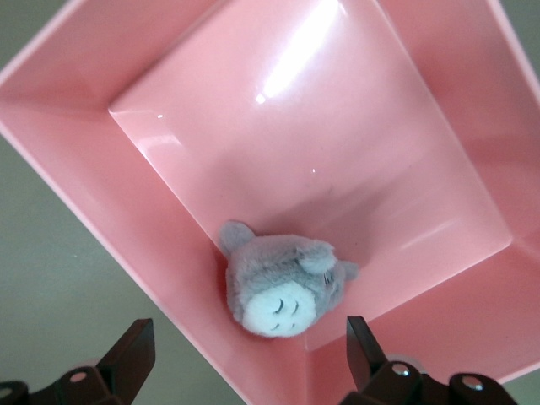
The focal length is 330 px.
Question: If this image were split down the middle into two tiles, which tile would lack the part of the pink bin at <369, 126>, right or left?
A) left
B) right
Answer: A

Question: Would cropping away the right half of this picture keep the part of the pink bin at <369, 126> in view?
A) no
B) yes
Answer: A

